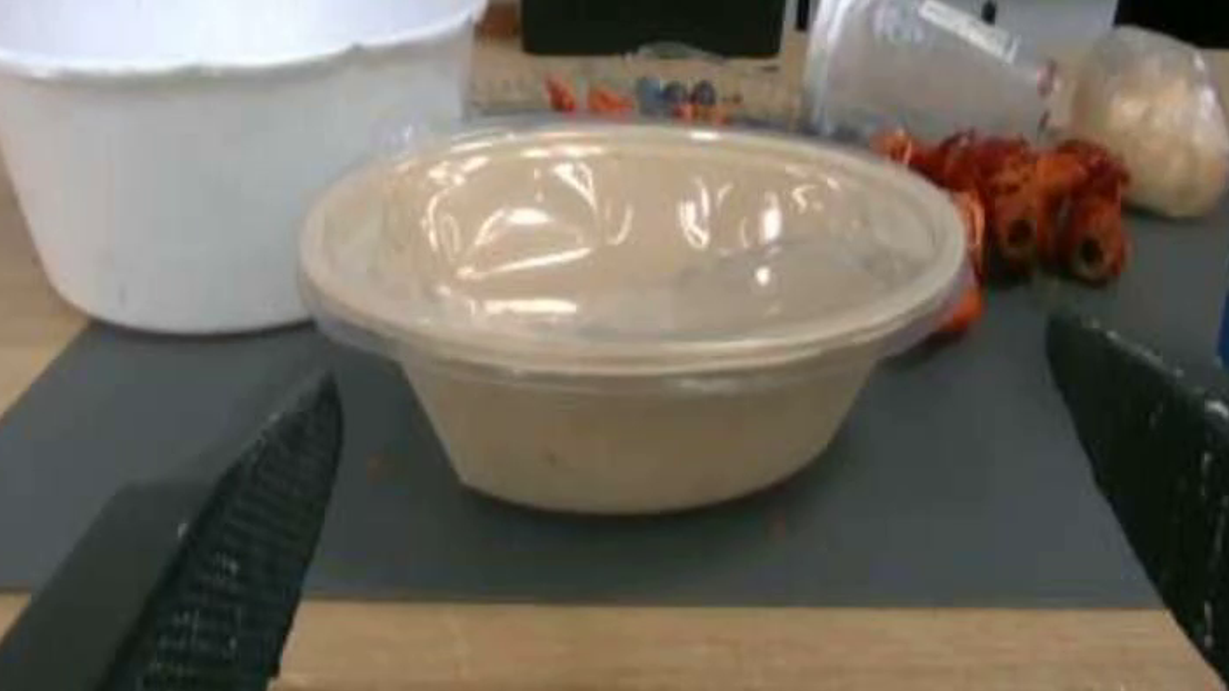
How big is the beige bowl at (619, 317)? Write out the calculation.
Real size ≈ 17.0 cm
Edges: (316, 317), (938, 317)
Size in pixels = 938 - 316 = 622 px
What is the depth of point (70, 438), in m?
0.291
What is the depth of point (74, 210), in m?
0.316
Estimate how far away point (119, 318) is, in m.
0.337
